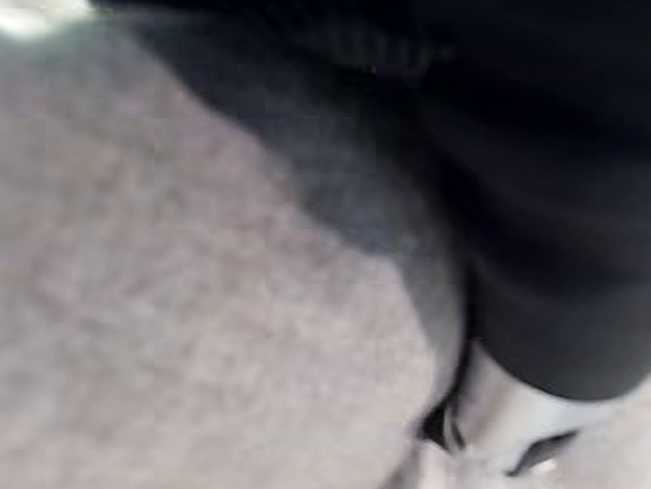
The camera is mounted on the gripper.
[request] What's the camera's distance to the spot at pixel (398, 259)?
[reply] 7.0cm.
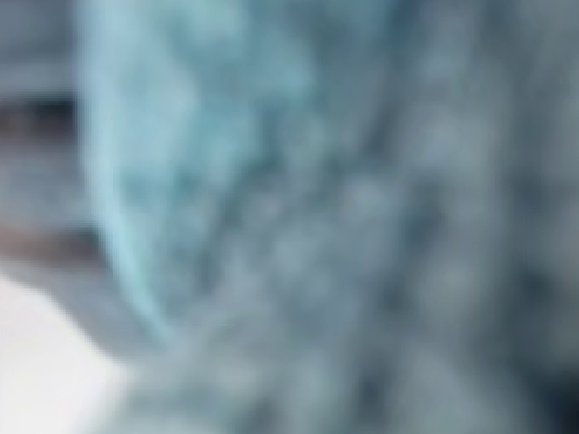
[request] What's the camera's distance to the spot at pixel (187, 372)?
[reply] 9.4cm.
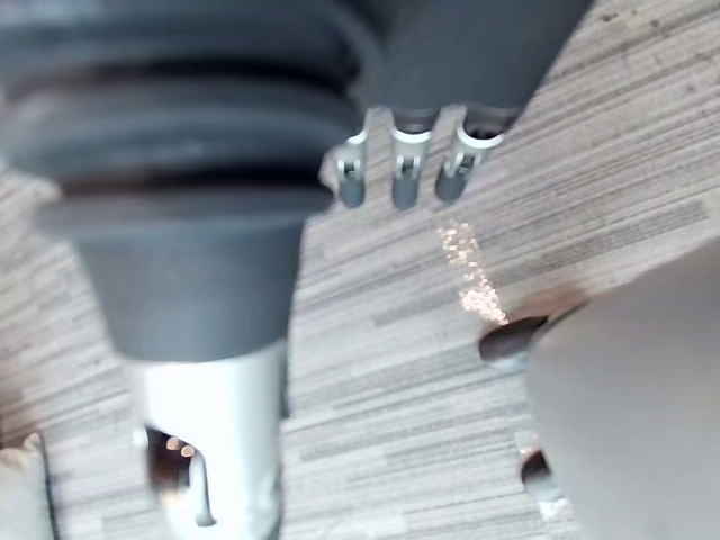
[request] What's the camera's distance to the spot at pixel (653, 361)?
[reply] 15.2cm.
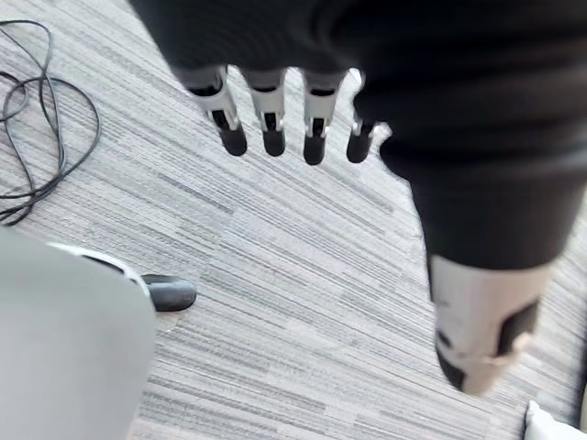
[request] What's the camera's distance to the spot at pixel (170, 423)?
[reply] 52.3cm.
